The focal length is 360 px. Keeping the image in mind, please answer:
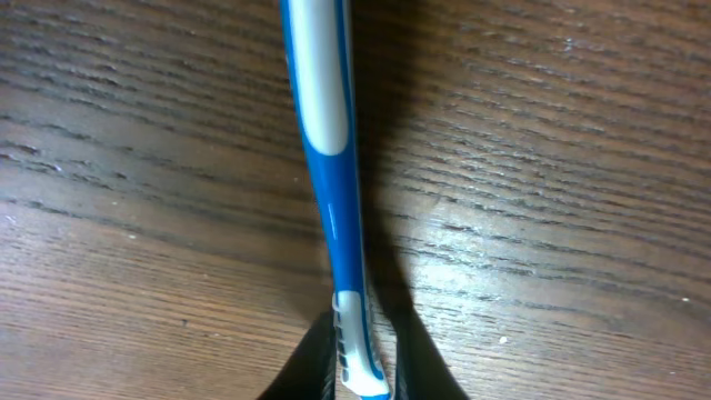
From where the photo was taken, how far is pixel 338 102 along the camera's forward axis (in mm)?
62

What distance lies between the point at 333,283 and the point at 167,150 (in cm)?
4.6

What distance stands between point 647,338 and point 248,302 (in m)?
0.110

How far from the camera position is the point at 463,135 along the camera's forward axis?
72 millimetres

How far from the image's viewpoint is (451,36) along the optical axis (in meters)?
0.063

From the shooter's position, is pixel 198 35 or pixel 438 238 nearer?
pixel 198 35

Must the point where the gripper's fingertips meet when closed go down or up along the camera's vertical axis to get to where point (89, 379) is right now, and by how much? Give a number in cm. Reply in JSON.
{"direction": "down", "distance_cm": 2.1}

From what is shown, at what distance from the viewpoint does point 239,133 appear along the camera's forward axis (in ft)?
0.238

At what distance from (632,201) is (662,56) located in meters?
0.031

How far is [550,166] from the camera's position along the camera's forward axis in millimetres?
75

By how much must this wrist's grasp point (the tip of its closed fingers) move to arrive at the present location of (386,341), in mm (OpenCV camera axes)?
(10, 5, 6)

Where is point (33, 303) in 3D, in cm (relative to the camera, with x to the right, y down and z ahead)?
(-8.5, 2.8, 9.6)

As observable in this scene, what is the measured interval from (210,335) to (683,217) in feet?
0.397

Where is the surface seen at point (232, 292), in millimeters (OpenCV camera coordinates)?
(-31, 24, 93)

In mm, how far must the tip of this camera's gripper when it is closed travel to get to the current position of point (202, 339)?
43

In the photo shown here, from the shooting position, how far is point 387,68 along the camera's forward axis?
66 millimetres

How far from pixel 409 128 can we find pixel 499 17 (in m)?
0.024

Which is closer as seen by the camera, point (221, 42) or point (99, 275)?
point (221, 42)

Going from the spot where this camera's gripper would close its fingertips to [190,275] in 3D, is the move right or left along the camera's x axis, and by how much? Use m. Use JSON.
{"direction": "left", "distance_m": 0.040}

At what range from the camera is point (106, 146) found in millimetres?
74

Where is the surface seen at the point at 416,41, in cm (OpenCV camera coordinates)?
(1.1, -2.8, 6.4)

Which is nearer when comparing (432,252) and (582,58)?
(582,58)

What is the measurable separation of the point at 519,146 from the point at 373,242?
1.48 inches

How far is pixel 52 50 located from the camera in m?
0.065

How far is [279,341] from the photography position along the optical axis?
3.99 inches
